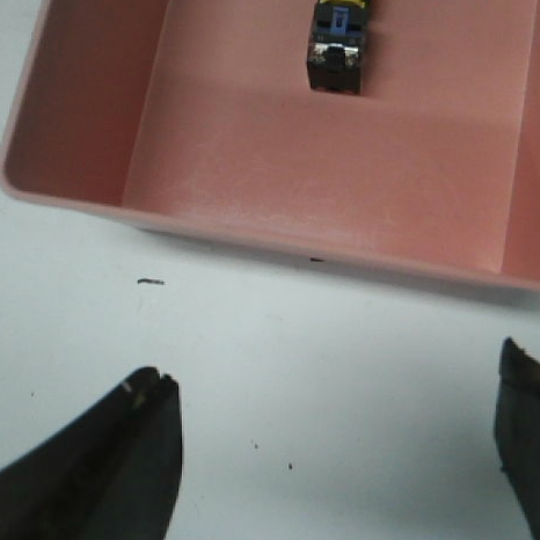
**Question:** How far is the button seen at [338, 37] from the end of the gripper fingers? No need to be exact.
**Answer:** Roughly 24 cm.

